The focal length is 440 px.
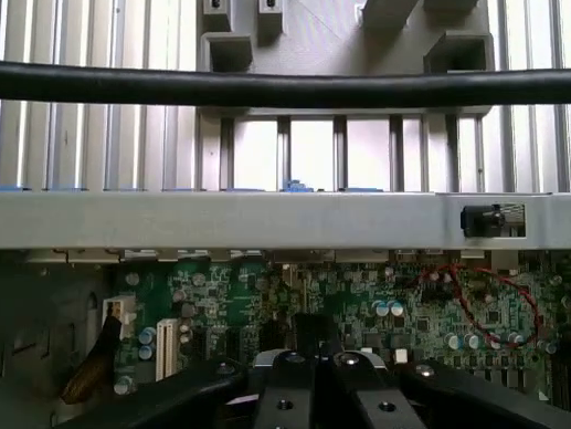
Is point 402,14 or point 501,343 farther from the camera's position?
point 402,14

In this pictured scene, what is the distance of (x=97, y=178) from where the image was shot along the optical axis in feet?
0.955

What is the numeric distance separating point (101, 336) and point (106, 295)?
0.060 m

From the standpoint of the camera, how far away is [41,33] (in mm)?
301

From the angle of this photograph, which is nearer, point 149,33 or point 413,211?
point 413,211

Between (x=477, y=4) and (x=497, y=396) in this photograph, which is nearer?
(x=497, y=396)

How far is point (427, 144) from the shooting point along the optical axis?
307 mm

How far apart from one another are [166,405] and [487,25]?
1.079 feet

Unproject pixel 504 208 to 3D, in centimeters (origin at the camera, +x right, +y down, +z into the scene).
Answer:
(6.5, -0.2, 13.0)

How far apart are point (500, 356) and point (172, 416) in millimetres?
247

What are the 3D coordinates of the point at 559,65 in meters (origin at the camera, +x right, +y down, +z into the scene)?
(0.201, -0.109, 0.319)

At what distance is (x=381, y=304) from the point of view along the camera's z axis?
0.270m

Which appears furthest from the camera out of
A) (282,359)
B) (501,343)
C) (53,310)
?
(501,343)

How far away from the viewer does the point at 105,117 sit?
29.6cm

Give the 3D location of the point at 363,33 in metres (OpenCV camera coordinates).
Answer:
(0.055, -0.127, 0.304)

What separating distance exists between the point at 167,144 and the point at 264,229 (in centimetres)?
19.5

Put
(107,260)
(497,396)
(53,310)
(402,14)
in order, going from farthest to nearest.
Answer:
(402,14)
(53,310)
(107,260)
(497,396)

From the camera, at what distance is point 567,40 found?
0.320 meters

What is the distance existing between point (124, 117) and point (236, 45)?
0.094m

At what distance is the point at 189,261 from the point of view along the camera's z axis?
274 mm

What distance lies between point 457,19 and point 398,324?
0.714 ft

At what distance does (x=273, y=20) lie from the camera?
28.7cm

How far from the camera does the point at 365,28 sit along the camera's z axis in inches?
12.00
